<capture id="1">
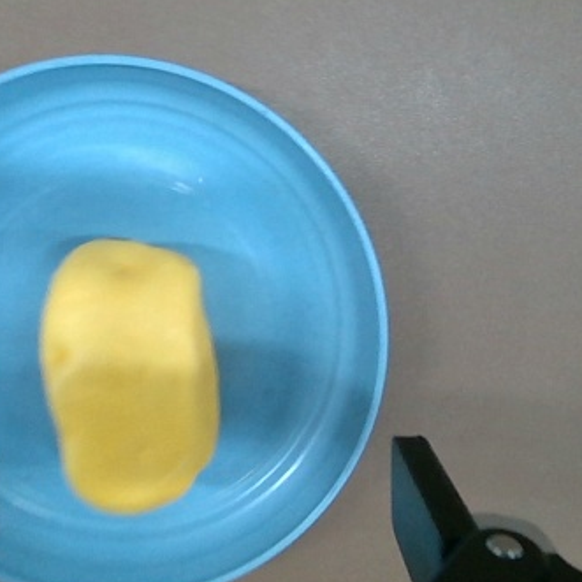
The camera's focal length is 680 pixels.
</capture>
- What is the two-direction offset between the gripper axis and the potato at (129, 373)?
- Left: 0.9in, then up: 0.1in.
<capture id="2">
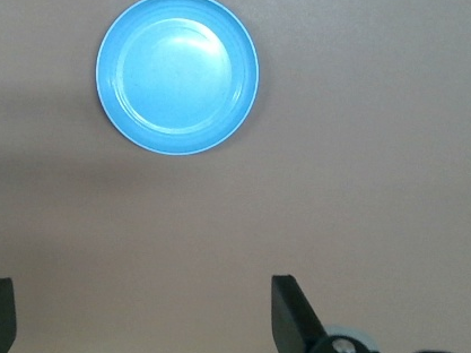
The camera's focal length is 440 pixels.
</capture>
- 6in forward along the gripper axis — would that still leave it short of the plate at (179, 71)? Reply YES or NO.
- YES.
